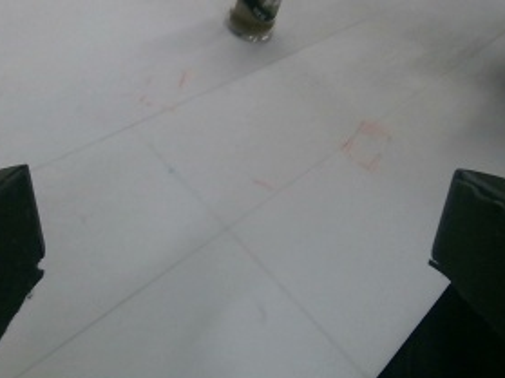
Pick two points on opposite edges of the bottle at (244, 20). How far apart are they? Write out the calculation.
Physical size ≈ 3.8 cm
Edges: (227, 20), (274, 20)
Apparent size = 274 − 227 = 47 px
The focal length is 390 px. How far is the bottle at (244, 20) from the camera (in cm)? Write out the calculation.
Distance from the camera = focal length × physical size / apparent size = 390 × 3.8 / 47 = 31.5 cm
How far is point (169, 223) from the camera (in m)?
0.22
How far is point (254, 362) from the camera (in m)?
0.19
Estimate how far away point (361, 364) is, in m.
0.20
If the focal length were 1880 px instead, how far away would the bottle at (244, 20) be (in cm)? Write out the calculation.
Distance from the camera = focal length × physical size / apparent size = 1880 × 3.8 / 47 = 152.0 cm
